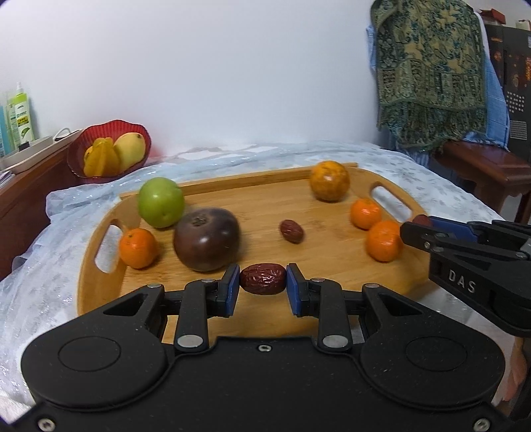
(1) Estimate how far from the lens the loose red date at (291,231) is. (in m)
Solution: 0.249 m
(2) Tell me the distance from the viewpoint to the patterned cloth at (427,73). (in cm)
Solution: 57.9 cm
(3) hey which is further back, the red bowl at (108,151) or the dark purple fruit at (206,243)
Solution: The red bowl
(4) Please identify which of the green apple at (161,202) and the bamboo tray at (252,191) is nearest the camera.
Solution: The green apple
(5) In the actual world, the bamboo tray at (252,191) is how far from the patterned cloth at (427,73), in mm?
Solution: 718 mm
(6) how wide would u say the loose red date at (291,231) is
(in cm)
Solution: 2.9 cm
